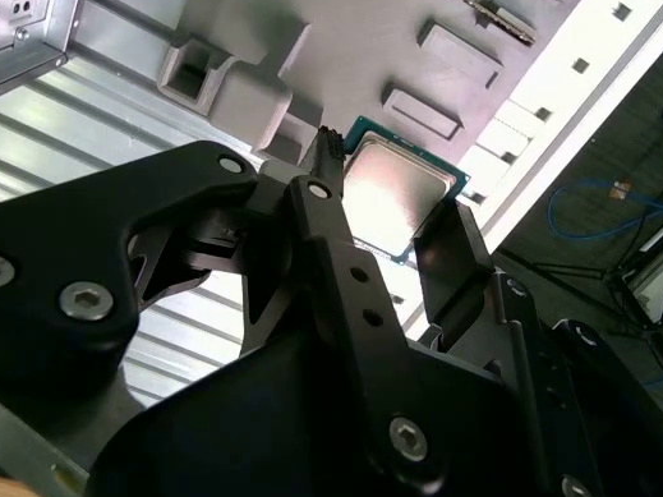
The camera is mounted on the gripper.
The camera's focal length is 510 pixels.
What's the depth to the spot at (486, 8)? around 0.296 metres
What depth does the camera see the spot at (636, 147) at? around 1.229 metres
How far is the spot at (636, 147) to the spot at (486, 8)? around 1.159 metres
How far away from the viewer does the spot at (473, 396) sit? around 0.086 metres
Distance of the spot at (317, 244) relative to the spot at (272, 478)? around 0.042 metres
